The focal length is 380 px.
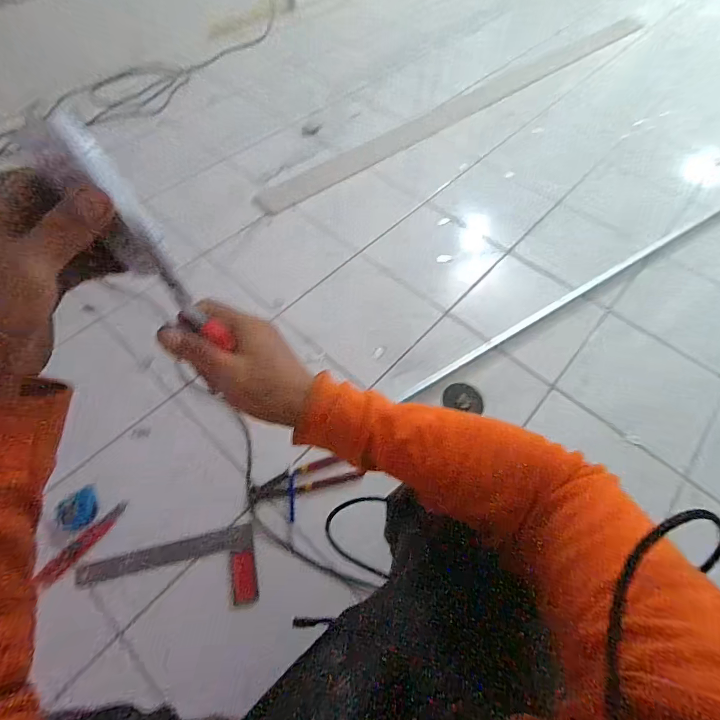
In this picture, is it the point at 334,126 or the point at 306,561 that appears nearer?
the point at 306,561

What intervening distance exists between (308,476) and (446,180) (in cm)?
97.8

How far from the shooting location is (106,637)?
1.997 ft

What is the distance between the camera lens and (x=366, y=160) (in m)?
1.351

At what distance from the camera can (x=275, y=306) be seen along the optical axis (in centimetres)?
95.3

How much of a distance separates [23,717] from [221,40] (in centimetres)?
211.1

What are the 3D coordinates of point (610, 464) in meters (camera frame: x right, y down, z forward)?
(0.528, 0.220, 0.811)

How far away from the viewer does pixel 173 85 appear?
141.2 cm

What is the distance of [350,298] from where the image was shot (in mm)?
1020

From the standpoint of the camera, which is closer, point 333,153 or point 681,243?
point 681,243

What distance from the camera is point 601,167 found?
1.261m

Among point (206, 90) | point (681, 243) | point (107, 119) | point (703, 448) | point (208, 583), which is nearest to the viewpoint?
point (208, 583)

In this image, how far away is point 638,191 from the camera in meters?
1.225

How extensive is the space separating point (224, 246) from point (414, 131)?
2.729 ft

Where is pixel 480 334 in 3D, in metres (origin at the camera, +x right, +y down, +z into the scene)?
(0.285, -0.061, 0.910)

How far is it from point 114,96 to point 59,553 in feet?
4.612

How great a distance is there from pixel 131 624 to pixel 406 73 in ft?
5.967

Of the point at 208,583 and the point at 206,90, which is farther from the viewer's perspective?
the point at 206,90

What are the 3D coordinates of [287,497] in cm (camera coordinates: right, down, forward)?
(-13.5, 25.6, 71.7)

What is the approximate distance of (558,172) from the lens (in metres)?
1.277

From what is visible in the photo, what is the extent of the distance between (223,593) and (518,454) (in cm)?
58.4

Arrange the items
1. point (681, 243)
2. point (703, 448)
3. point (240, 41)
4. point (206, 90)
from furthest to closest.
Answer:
1. point (240, 41)
2. point (206, 90)
3. point (681, 243)
4. point (703, 448)

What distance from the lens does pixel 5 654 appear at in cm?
25.9
